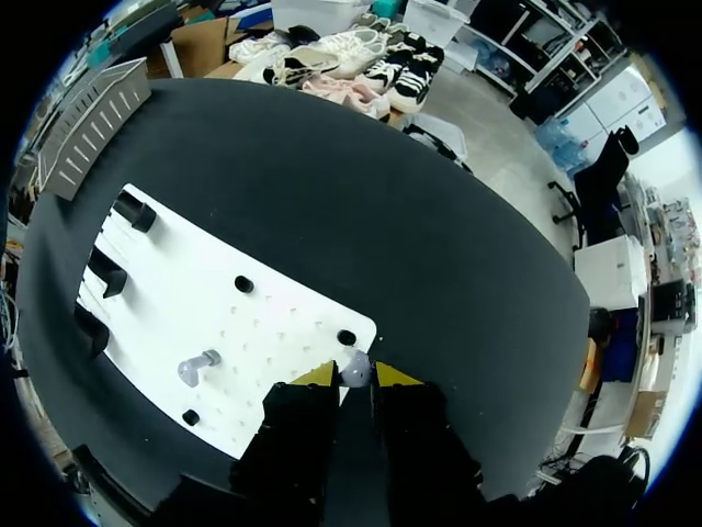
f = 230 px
the spot at pixel <438, 354> depth estimate	0.180m.
the spot at pixel <415, 237> distance to camera	0.192m.
the spot at pixel <410, 165> camera distance	0.206m.
estimated depth of the spot at pixel <185, 238>	0.149m.
nearer item, the spot at pixel <259, 395> vs the spot at pixel <531, 268>	The spot at pixel <259, 395>.
distance from camera to the spot at pixel <553, 284>	0.226m.
distance from the spot at pixel <438, 354> to the spot at pixel <259, 395>	0.146m.
